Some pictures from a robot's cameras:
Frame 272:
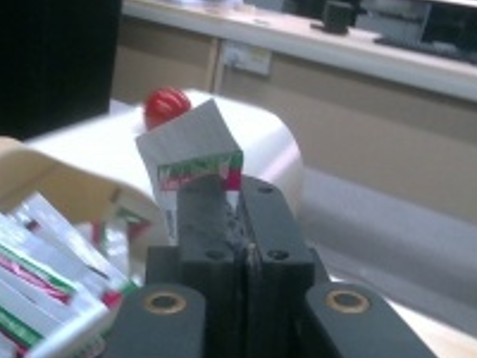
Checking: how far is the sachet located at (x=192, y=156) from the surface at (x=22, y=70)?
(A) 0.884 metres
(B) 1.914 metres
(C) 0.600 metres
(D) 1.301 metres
D

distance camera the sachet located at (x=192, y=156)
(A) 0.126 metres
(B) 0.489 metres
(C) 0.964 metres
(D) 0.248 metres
A

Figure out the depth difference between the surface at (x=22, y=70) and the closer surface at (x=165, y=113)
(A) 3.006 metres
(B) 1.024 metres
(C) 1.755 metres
B

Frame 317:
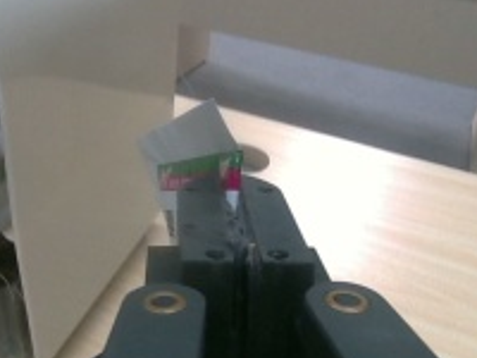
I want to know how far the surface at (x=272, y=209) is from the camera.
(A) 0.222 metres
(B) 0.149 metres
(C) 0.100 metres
C

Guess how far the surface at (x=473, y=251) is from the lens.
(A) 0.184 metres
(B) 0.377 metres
B

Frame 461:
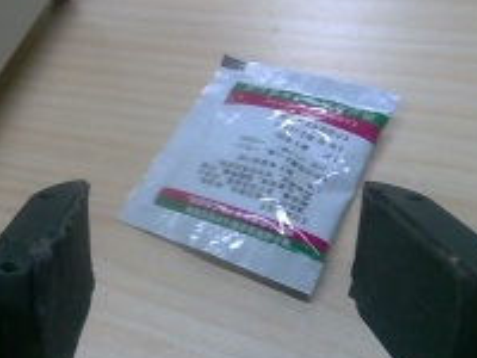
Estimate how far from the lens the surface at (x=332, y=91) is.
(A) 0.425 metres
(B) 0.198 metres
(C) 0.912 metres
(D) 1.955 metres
B

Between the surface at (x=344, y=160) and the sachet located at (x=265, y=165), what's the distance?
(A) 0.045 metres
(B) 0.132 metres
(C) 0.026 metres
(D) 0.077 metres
C

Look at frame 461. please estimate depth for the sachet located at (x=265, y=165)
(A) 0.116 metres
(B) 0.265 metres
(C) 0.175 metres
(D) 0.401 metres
C

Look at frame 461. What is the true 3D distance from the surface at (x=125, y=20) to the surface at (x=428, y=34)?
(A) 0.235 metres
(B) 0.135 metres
B

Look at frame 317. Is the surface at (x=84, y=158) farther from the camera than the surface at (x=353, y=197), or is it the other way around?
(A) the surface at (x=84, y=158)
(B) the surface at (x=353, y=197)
B

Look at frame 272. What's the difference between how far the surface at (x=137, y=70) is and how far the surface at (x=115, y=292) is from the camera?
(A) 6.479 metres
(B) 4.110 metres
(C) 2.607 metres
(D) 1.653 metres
D

